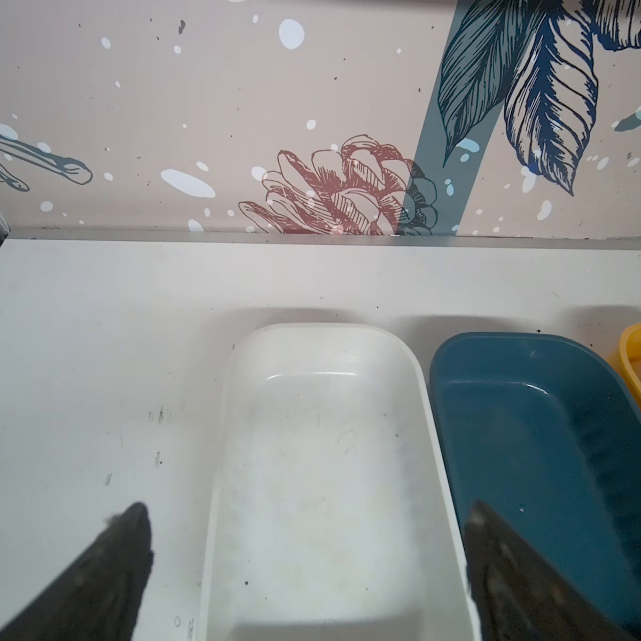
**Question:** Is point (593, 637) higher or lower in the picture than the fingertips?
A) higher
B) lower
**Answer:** B)

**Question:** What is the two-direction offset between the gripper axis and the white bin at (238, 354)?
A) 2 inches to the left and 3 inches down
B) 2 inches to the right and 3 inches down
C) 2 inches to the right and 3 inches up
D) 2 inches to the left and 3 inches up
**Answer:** A)

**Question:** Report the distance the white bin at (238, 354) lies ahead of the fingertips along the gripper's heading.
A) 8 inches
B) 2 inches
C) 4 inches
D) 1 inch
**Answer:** A)

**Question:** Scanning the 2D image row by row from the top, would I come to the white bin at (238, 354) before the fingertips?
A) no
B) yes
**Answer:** B)

